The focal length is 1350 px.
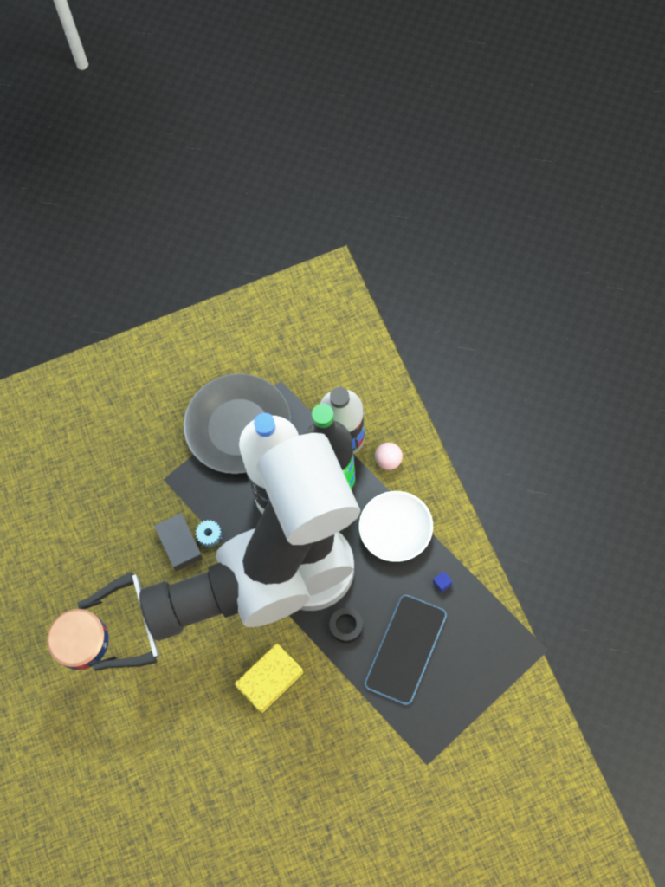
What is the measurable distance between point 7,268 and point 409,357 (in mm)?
946

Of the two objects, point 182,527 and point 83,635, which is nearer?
point 83,635

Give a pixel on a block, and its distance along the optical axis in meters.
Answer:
(442, 582), 2.093 meters

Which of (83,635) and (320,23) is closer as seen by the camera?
(83,635)

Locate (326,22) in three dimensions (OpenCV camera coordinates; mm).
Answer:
(-16, -1027, 3292)

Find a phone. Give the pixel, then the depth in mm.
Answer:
(405, 650), 2070 mm

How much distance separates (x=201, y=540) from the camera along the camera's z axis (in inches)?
84.22

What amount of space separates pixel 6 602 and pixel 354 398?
2.100 feet

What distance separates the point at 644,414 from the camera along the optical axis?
113.44 inches

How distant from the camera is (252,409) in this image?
7.327ft

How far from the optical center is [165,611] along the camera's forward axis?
6.347 ft

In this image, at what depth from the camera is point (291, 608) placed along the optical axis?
197.2cm

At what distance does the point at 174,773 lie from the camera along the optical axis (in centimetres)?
202.8

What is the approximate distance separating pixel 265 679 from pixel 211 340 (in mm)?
596

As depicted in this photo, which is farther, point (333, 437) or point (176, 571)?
point (176, 571)

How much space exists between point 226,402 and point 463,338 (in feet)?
2.880

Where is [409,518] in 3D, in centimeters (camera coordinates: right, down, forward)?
(12.4, 12.0, 215.1)

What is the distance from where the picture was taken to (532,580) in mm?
2760

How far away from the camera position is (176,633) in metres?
1.958
